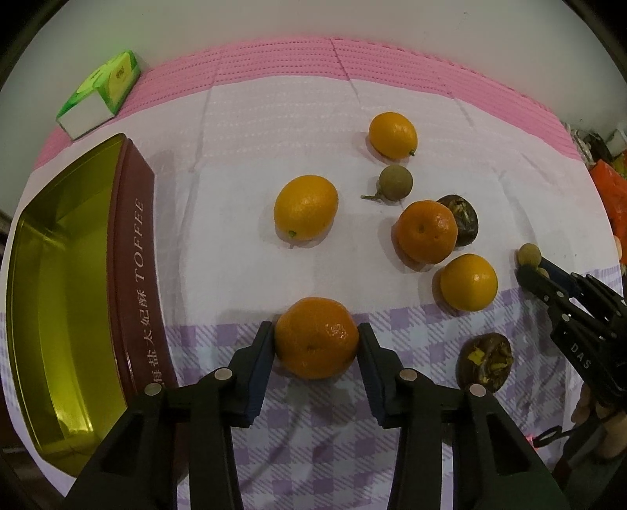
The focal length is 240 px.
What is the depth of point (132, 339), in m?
0.09
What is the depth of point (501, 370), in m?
0.11
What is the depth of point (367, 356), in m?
0.09
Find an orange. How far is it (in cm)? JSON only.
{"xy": [316, 337], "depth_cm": 10.0}
